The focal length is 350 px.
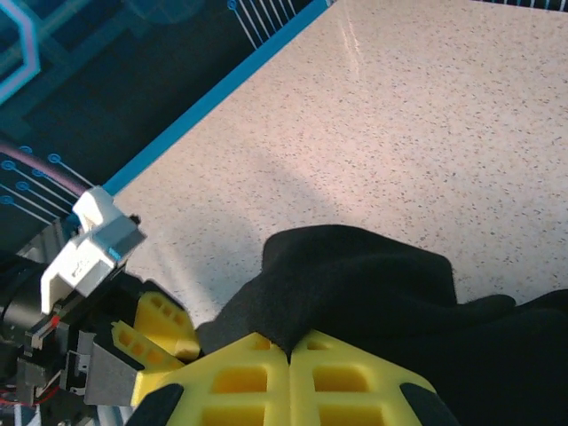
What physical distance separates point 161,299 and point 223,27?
1.865 ft

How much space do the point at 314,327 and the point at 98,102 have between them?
65.9 cm

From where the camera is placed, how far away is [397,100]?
1.529ft

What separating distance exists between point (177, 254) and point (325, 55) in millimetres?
407

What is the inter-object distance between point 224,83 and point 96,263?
22.23 inches

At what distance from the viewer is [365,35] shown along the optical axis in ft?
1.87

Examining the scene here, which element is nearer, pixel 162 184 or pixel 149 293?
pixel 149 293

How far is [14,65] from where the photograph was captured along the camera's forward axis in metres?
0.52

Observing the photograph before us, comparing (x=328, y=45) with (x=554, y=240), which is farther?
(x=328, y=45)

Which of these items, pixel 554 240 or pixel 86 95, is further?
pixel 86 95

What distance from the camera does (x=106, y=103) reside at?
0.62 m

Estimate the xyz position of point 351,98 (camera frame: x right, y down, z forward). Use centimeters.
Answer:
(9.6, -17.3, 50.6)

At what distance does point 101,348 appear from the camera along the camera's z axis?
217 millimetres

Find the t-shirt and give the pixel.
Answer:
[364, 284]

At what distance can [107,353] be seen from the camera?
0.715ft

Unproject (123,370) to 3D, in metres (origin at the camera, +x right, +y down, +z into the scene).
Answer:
(-0.104, 0.099, 0.221)

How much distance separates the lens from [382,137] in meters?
0.44

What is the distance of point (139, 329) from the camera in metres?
0.27
